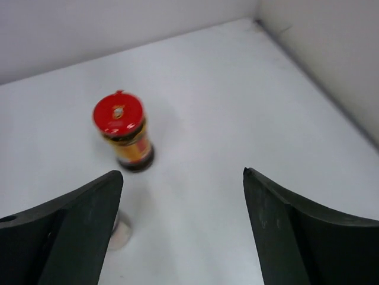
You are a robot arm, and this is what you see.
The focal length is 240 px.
width of the red-lidded jar at pixel (121, 139): 5.7 cm
